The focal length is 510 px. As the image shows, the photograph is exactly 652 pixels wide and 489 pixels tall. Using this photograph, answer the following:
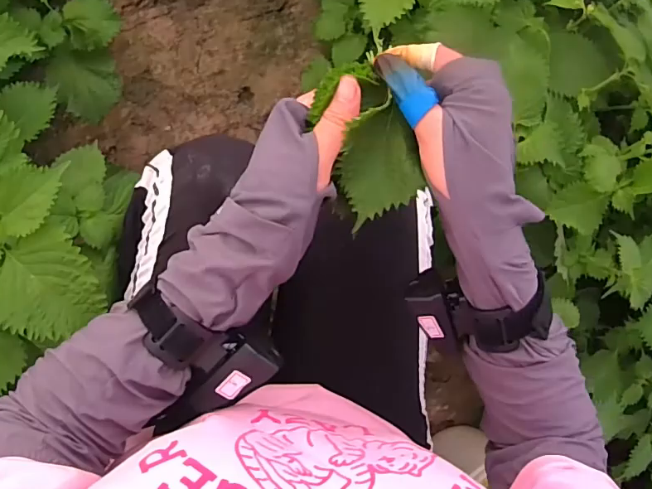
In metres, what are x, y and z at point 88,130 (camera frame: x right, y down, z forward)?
(-0.375, -0.179, 0.736)

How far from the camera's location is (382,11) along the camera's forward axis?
1.804 ft

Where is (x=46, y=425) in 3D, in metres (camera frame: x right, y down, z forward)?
(-0.176, 0.125, 0.284)

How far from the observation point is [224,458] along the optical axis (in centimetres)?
25.2

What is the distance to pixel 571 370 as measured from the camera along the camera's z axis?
346 mm

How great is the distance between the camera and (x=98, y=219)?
19.10 inches

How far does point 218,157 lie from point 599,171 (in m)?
0.37

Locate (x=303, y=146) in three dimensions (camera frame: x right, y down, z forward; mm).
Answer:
(-13, -57, 298)

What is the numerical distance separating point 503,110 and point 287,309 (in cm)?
30.8

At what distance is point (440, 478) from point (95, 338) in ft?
0.75

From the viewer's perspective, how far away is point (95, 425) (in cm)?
29.5

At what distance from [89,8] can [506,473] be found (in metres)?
0.65

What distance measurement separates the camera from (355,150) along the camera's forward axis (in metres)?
0.33

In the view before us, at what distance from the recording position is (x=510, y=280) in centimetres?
31.2

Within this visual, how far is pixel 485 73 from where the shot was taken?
0.967ft

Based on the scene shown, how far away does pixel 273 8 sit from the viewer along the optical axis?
0.82 m
